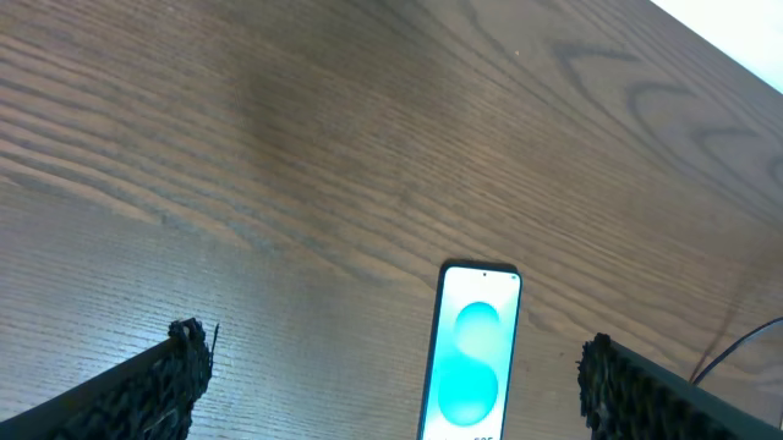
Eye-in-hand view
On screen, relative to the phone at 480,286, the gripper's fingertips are lower.
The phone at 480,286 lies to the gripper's right.
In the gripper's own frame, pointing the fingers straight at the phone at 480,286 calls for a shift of 7.0 centimeters right and 11.9 centimeters down.
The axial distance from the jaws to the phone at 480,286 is 19.7 centimeters.
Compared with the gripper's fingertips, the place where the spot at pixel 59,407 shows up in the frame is lower.
